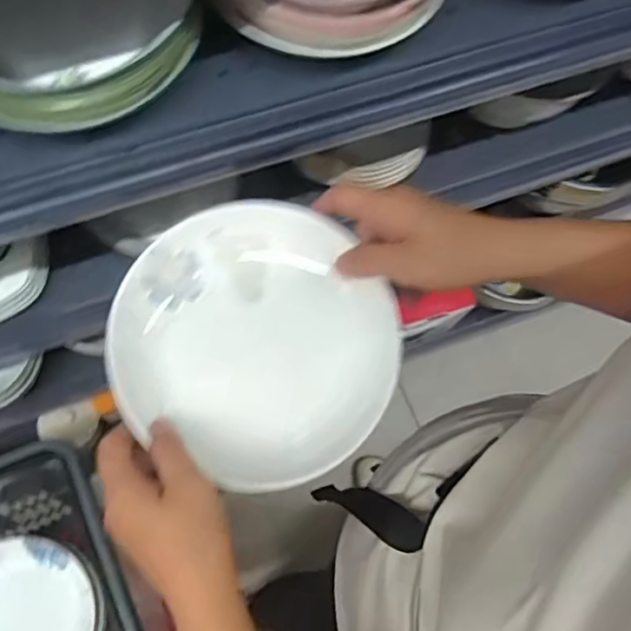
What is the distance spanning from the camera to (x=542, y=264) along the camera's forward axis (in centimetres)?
39.2

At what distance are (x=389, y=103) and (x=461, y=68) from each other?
2.61 inches

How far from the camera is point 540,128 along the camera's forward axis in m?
0.791

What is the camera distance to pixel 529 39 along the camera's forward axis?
1.778 feet

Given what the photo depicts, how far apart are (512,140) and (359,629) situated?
0.606m

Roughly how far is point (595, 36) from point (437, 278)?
0.313m

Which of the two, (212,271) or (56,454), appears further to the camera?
(56,454)

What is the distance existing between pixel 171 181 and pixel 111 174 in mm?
46

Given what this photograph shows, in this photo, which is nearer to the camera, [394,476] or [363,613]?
[363,613]

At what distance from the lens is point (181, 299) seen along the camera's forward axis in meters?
0.419

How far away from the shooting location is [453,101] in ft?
1.777

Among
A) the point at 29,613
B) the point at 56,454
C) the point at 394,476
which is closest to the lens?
the point at 394,476

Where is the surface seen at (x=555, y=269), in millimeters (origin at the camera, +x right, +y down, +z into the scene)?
(142, -27, 393)

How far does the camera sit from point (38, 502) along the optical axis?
2.251 ft

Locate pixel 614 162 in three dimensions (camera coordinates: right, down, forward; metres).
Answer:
(0.370, -0.190, 0.831)

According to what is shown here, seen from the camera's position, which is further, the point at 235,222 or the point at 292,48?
the point at 292,48

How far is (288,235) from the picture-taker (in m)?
0.418

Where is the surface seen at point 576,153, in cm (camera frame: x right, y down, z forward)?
(31.5, -19.7, 80.7)

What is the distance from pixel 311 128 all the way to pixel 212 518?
1.031 ft

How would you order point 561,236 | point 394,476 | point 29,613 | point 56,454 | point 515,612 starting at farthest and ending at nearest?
1. point 29,613
2. point 56,454
3. point 394,476
4. point 561,236
5. point 515,612

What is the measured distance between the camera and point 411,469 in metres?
0.426

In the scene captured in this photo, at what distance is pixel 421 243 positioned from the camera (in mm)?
384

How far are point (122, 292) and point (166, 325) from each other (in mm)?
36
